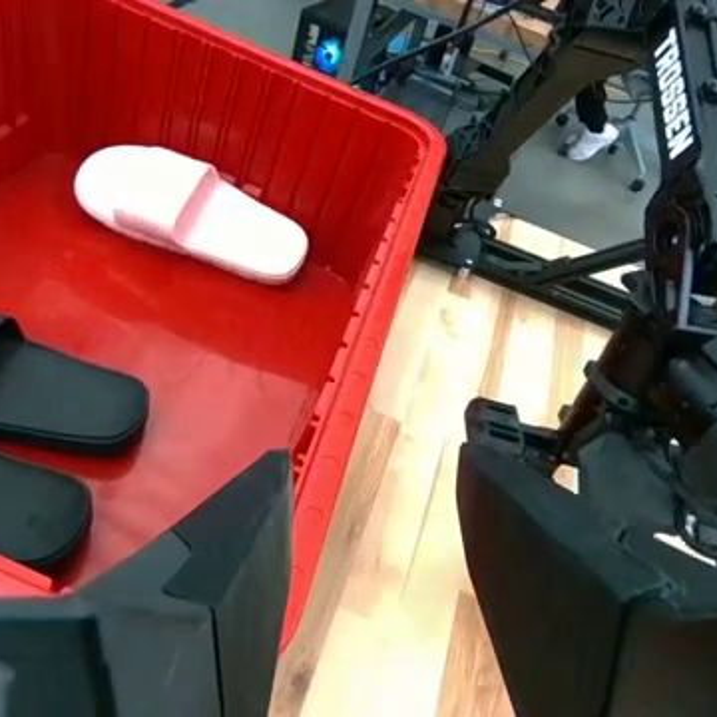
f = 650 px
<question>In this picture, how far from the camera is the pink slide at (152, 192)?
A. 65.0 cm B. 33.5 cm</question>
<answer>A. 65.0 cm</answer>
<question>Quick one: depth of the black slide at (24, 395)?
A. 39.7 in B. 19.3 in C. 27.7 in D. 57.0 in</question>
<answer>B. 19.3 in</answer>
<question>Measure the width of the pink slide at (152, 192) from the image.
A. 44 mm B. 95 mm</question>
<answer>B. 95 mm</answer>
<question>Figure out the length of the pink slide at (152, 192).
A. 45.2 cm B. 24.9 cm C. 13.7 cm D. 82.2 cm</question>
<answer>B. 24.9 cm</answer>
